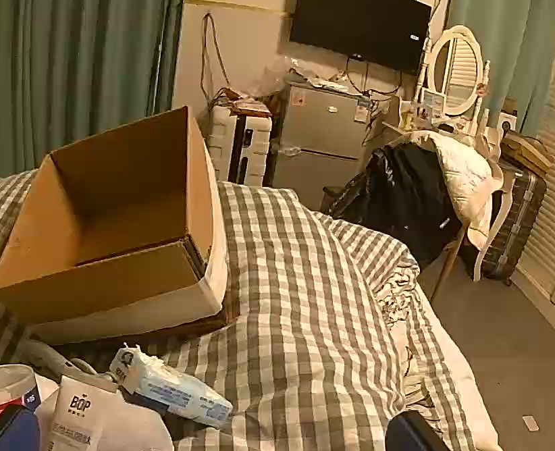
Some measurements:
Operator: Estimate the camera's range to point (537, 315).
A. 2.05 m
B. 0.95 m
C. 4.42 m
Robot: A
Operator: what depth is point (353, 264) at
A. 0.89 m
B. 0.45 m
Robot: B
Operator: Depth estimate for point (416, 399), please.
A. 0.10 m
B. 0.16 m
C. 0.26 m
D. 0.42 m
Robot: D
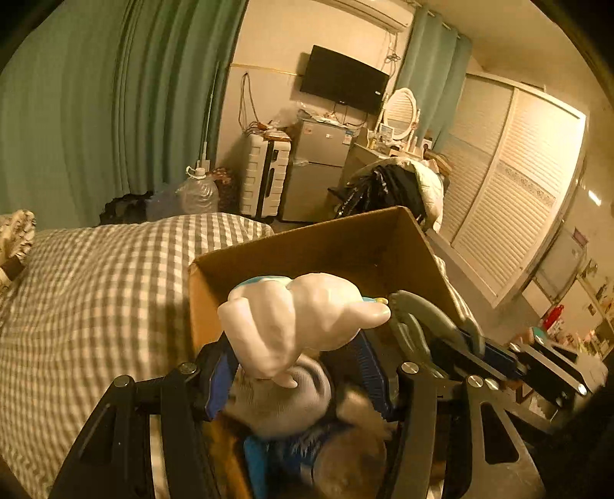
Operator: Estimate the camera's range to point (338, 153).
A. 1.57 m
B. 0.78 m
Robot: A
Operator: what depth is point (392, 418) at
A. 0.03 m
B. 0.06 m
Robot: B
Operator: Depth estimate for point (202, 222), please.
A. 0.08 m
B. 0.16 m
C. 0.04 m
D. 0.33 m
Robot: D
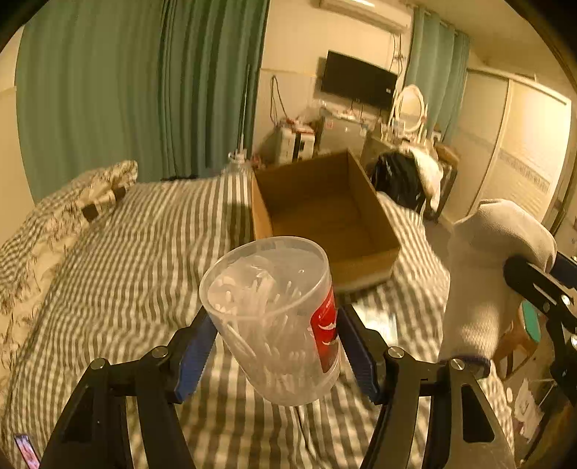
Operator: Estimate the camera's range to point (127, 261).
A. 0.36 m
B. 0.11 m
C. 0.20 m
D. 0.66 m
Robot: A
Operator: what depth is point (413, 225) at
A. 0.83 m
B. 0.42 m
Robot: B
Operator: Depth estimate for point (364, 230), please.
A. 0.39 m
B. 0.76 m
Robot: A
